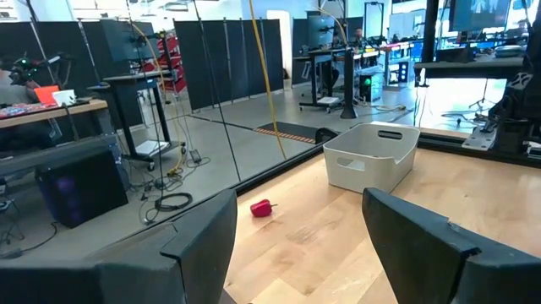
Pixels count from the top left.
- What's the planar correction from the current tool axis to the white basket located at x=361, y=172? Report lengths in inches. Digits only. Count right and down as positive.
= 6, 6
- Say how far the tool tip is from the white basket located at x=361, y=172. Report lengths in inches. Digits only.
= 17
